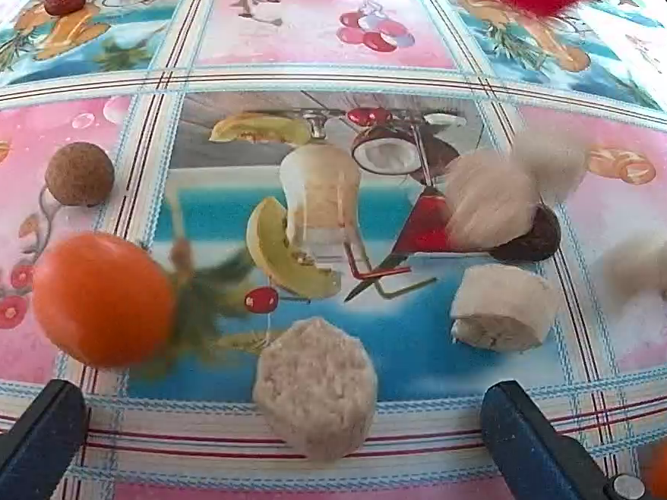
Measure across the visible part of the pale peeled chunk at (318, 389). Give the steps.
True size ≈ 2.6 cm
Edges: (259, 354), (371, 421)
Apparent size = √((371 - 259)² + (421 - 354)²) = 131 px
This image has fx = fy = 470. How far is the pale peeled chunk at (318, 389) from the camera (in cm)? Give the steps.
Distance = focal length × true size / apparent size = 470 × 2.6 / 131 = 9.3 cm
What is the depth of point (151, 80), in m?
0.190
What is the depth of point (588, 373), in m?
0.114
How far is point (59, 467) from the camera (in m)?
0.089
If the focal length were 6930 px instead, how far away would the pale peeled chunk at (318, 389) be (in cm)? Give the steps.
Distance = focal length × true size / apparent size = 6930 × 2.6 / 131 = 137.5 cm
